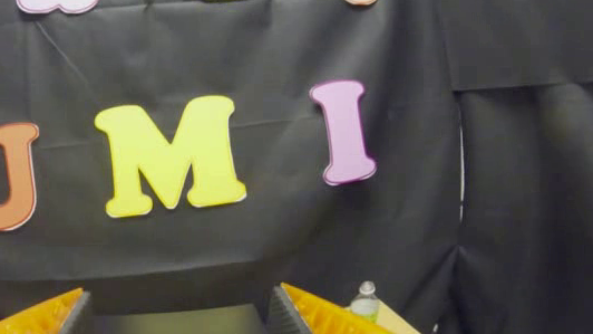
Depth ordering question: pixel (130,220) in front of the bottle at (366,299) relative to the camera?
No

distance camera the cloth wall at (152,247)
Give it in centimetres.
81.3

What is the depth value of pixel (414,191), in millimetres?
1116

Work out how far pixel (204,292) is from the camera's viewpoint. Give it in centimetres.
85.1

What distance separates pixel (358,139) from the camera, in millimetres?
1017

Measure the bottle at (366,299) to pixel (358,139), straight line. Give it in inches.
20.3

